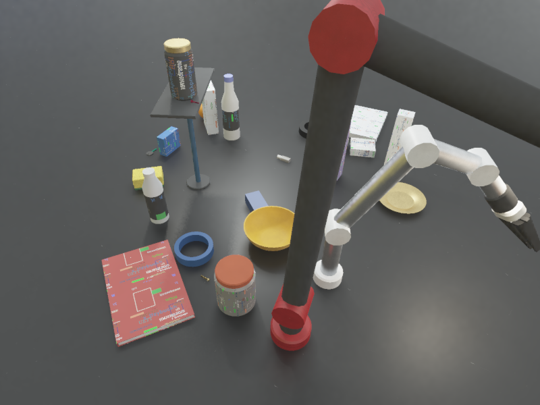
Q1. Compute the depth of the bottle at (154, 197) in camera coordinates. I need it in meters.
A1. 0.999 metres.

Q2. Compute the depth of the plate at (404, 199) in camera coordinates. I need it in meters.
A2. 1.152 metres.

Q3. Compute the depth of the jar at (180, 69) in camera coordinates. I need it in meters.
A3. 0.880 metres.

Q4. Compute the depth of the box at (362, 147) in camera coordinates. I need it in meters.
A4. 1.314 metres.

